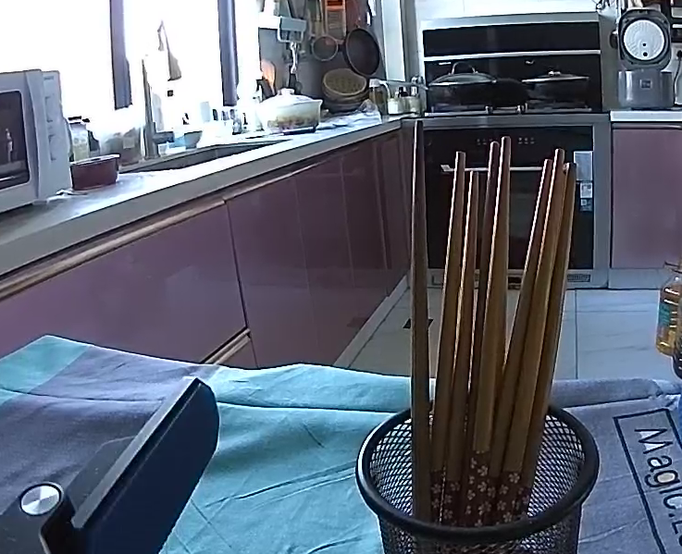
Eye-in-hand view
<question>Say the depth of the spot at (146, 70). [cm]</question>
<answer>151.5 cm</answer>
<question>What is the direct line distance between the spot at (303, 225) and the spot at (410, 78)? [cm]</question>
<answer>146.5 cm</answer>
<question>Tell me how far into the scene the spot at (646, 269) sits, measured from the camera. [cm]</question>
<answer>212.8 cm</answer>
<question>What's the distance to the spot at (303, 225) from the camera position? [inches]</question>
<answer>61.5 in</answer>
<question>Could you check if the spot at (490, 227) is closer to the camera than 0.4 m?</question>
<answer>yes</answer>
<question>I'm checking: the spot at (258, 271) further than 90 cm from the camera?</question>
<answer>yes</answer>
